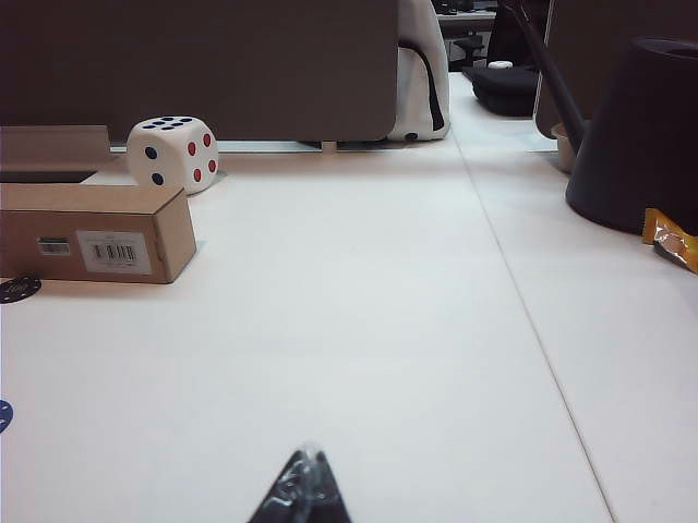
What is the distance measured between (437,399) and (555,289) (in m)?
0.170

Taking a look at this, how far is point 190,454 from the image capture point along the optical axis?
278 millimetres

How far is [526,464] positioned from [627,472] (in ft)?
0.172

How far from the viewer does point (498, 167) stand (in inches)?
27.20

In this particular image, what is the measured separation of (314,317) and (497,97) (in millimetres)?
711

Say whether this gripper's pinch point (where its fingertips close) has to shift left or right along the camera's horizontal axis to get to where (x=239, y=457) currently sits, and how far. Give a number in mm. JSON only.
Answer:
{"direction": "left", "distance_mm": 55}

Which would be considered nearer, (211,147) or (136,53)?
(211,147)

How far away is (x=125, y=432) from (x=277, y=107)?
0.536 metres

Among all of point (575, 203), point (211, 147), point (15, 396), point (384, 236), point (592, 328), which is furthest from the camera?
point (211, 147)

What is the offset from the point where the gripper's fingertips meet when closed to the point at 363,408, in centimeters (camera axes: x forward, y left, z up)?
(21.0, -1.4, -5.4)

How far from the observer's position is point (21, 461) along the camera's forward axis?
27.6 cm

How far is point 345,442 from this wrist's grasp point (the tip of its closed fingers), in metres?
0.199

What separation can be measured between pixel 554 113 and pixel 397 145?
0.233 m

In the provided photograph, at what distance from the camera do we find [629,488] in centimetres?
25.5

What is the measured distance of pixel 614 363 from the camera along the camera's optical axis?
33.8cm

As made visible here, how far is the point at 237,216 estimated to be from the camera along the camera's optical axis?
1.846 feet

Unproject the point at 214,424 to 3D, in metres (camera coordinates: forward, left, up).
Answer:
(0.297, 0.084, -0.098)

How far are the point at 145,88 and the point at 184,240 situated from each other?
36.7 cm

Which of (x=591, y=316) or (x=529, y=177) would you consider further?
(x=529, y=177)

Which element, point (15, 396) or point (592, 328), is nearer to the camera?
point (15, 396)

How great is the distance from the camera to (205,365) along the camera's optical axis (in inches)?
13.50

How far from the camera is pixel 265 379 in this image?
0.330 metres

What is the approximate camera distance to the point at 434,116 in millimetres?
783

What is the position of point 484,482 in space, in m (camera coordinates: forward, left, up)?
(0.260, -0.067, -0.116)

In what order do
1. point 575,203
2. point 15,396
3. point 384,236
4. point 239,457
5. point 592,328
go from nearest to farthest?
point 239,457, point 15,396, point 592,328, point 384,236, point 575,203

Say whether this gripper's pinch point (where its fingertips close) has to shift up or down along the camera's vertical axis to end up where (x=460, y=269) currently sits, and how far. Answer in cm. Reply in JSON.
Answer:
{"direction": "up", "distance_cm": 2.8}

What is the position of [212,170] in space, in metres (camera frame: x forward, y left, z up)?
(0.642, 0.185, 0.116)
